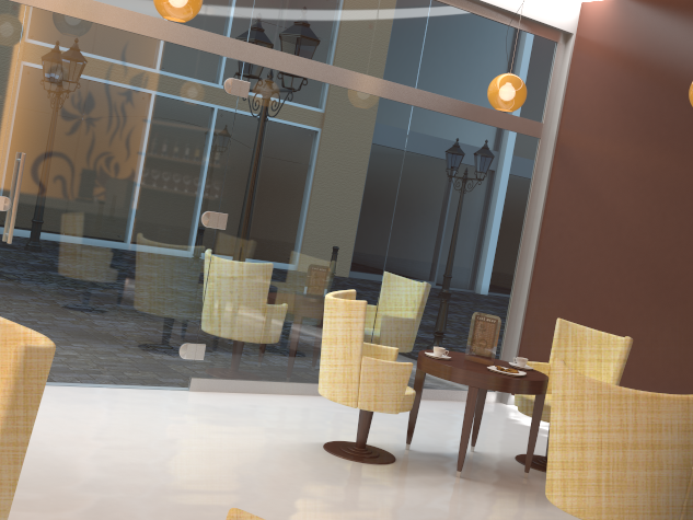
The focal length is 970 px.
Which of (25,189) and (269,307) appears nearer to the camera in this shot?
(25,189)

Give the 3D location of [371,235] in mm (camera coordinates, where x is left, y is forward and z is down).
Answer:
(-208, 8073, -201)

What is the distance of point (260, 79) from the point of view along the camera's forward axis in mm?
7263

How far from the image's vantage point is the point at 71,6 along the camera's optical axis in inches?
251

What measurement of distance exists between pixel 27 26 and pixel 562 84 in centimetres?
494

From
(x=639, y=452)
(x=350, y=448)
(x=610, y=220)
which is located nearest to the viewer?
(x=639, y=452)

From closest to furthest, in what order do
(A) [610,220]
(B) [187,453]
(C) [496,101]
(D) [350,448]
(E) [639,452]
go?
(E) [639,452] → (B) [187,453] → (D) [350,448] → (C) [496,101] → (A) [610,220]

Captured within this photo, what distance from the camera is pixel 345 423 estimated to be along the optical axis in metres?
7.16

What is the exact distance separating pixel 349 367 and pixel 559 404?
5.69 feet

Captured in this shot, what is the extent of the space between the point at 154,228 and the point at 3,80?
4.80 feet

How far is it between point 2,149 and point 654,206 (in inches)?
202

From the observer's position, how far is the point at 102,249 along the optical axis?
674cm

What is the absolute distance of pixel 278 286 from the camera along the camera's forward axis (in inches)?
300

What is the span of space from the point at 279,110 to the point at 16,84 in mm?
2002

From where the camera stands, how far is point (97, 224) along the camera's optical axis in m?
6.70

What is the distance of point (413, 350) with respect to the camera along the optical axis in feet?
27.9

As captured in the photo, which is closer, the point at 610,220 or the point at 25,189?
the point at 25,189

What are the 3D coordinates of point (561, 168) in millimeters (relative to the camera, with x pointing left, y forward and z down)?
(-1970, 8958, -847)

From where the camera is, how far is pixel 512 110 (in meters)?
7.40

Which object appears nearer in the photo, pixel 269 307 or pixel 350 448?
pixel 350 448

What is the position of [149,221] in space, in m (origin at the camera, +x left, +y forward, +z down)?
(1.41, 6.92, -0.28)

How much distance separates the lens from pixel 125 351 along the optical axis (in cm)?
696

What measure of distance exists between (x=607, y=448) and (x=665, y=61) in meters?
4.79
